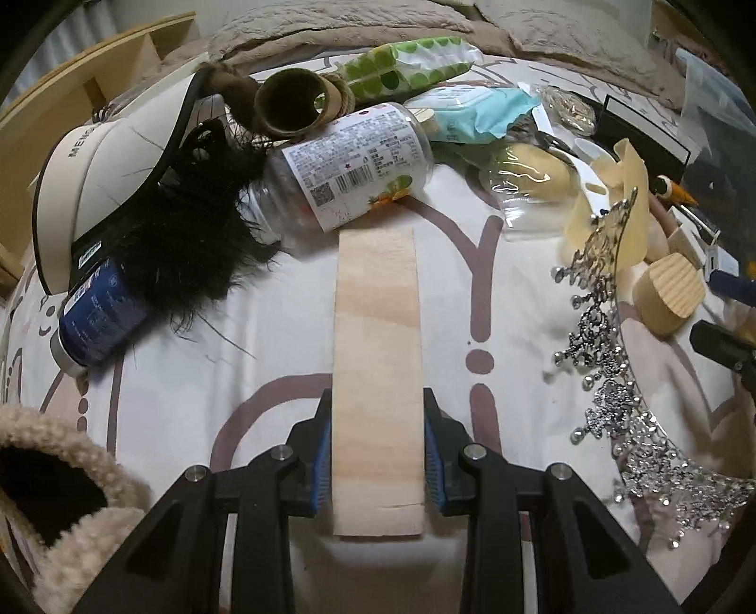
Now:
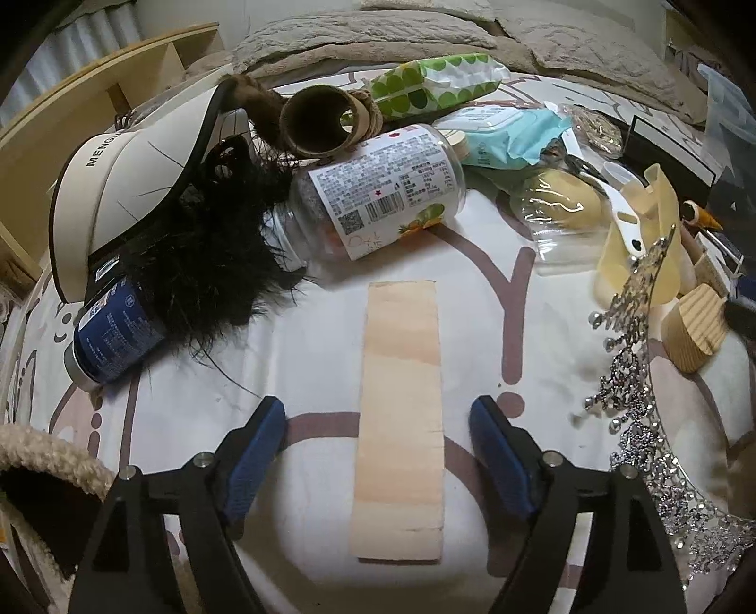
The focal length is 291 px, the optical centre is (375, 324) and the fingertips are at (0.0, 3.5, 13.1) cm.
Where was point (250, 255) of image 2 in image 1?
[227, 230]
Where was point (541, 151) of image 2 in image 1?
[508, 126]
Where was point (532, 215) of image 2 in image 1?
[499, 185]
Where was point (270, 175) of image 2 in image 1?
[246, 155]
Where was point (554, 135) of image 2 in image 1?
[523, 111]
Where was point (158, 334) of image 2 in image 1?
[141, 312]
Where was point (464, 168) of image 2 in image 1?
[433, 143]
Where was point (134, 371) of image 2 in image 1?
[118, 352]
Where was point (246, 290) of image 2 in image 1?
[224, 264]
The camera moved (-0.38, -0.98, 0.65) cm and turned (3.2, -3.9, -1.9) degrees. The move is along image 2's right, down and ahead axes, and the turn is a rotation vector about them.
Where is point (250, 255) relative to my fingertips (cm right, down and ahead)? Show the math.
Match in image 1: (227, 230)
Lens distortion: too large to triangulate
Depth by eye ≈ 14.8 cm
Right of the camera ≈ -6.9 cm
Down from the camera ≈ -3.8 cm
From the fingertips = (right, down, depth) - fingertips = (-6.9, -3.8, 14.8) - (0.0, 3.5, 13.1) = (-6.9, -7.3, 1.7) cm
Between the fingers? no
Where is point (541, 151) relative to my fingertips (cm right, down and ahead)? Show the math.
Match in image 1: (508, 126)
Lens distortion: too large to triangulate
Depth by eye ≈ 14.5 cm
Right of the camera ≈ 11.1 cm
Down from the camera ≈ -11.5 cm
From the fingertips = (right, down, depth) - fingertips = (11.1, -11.5, 14.5) - (0.0, 3.5, 13.1) = (11.1, -15.0, 1.4) cm
Between the fingers? no
